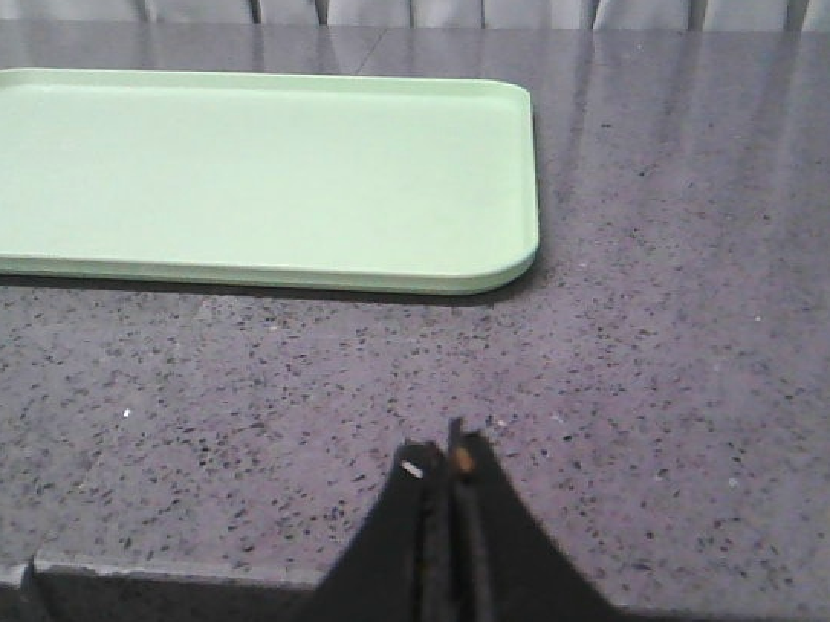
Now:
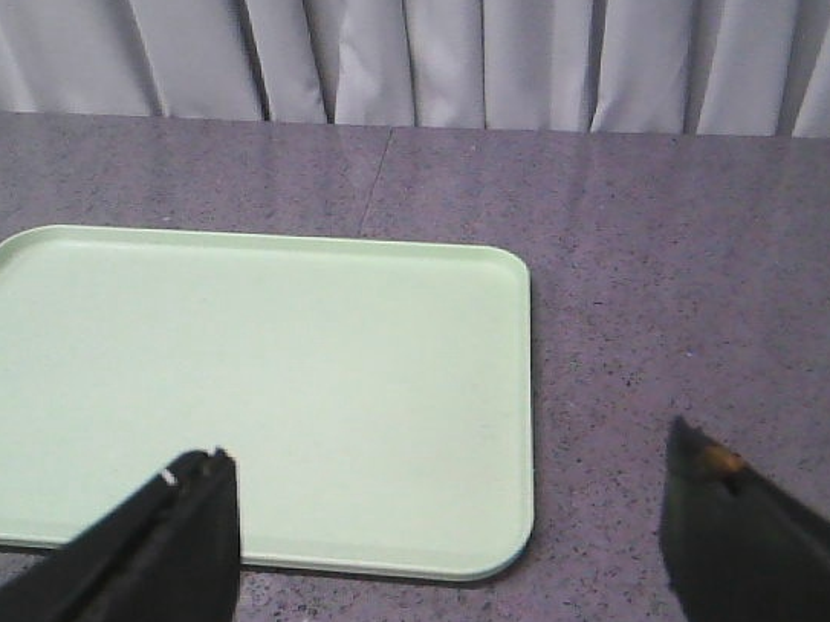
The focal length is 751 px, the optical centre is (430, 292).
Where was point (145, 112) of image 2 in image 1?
[133, 18]
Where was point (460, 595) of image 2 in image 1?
[455, 310]
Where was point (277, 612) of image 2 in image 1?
[240, 322]
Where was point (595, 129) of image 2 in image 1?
[597, 26]
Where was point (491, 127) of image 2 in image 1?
[489, 27]
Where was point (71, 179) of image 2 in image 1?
[49, 55]
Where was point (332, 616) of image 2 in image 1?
[305, 325]
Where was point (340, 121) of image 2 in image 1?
[332, 22]
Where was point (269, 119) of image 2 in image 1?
[260, 22]
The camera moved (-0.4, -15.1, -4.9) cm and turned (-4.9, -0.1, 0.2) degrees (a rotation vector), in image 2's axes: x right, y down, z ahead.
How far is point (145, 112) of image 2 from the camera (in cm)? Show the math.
In image 1: (133, 18)
Lens distortion: small
Without the rotation = (133, 18) rotated by (4.9, 0.1, -0.2) degrees = (123, -56)
Disparity in y = -56 - 112 = -168 px
Pixels from centre = -56 - 292 = -348 px
Depth = (focal length * move down - pixels from centre * move ahead) / disparity = (751 * (-15.1) - (-348) * (-4.9)) / (-168) = (-11340.1 - 1705.2) / (-168) = -13045.3 / (-168) = 77.7 cm
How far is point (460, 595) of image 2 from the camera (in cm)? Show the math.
In image 1: (455, 310)
Lens distortion: small
Without the rotation = (455, 310) rotated by (4.9, 0.1, -0.2) degrees = (456, 246)
Disparity in y = 246 - 595 = -349 px
Pixels from centre = 246 - 292 = -46 px
Depth = (focal length * move down - pixels from centre * move ahead) / disparity = (751 * (-15.1) - (-46) * (-4.9)) / (-349) = (-11340.1 - 225.4) / (-349) = -11565.5 / (-349) = 33.1 cm
